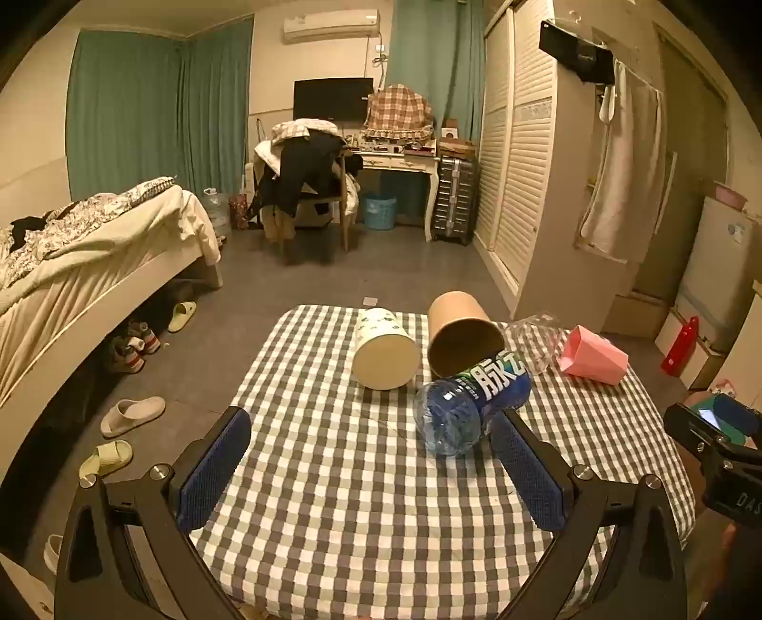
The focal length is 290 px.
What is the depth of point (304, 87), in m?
1.989
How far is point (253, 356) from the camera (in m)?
1.108
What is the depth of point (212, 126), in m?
2.351
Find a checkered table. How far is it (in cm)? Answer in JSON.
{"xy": [356, 477], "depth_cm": 23.0}
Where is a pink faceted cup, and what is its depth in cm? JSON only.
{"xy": [593, 356], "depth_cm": 30.7}
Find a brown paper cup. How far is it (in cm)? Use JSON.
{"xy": [461, 331], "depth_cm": 33.9}
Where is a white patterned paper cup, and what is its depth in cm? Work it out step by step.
Pixel: (383, 348)
Opposite edges: (354, 347), (420, 351)
Span in the image = sqrt((420 - 354)^2 + (351 - 347)^2) = 66 px
Actual span: about 6.9 cm
Distance = focal length * actual span / span in the image = 290 * 6.9 / 66 = 30.3 cm
